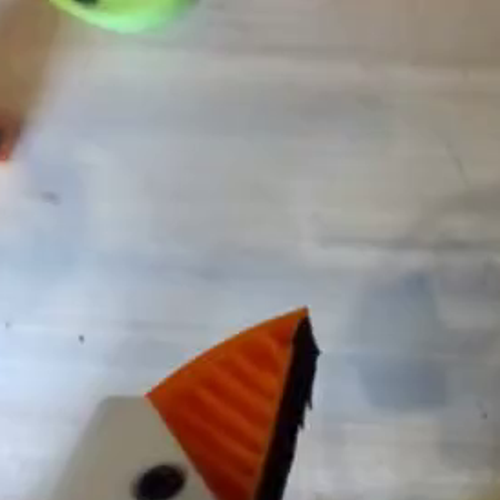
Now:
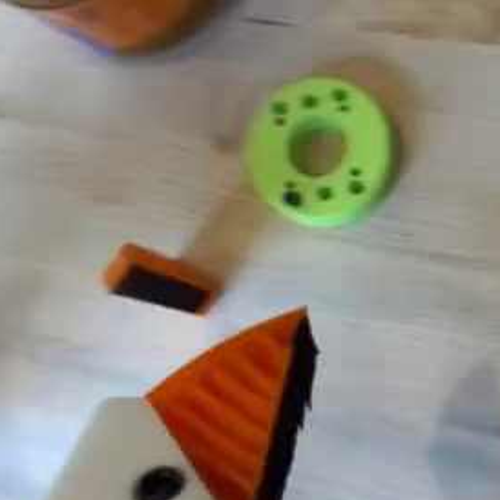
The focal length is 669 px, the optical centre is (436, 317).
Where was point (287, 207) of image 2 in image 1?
[80, 6]
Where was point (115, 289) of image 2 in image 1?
out of view
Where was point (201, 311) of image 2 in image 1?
[0, 157]
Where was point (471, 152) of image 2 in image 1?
out of view
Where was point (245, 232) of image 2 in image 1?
[33, 49]
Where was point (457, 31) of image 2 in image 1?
out of view
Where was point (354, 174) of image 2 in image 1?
out of view
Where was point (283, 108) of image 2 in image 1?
out of view
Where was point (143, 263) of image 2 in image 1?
out of view
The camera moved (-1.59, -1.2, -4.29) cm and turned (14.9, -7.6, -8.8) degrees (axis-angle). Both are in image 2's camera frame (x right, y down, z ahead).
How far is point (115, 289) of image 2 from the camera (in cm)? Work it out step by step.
Same point in image 1: out of view, so can't triangulate
Depth ≈ 33.4 cm
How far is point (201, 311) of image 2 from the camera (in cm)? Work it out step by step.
Same point in image 1: (0, 157)
Lens distortion: small
Corrected for the turn = (0, 157) rotated by (-14.9, 7.6, 8.8) degrees = (143, 287)
Shift in x = 143 - 201 = -58 px
Pixels from centre = 143 - 436 = -293 px
Depth = (focal length × move right - pixels from centre × move ahead) / shift = (669 × (-1.59) - (-293) × (-4.29)) / (-58) = (-1063.71 - 1256.97) / (-58) = -2320.68 / (-58) = 40.0 cm
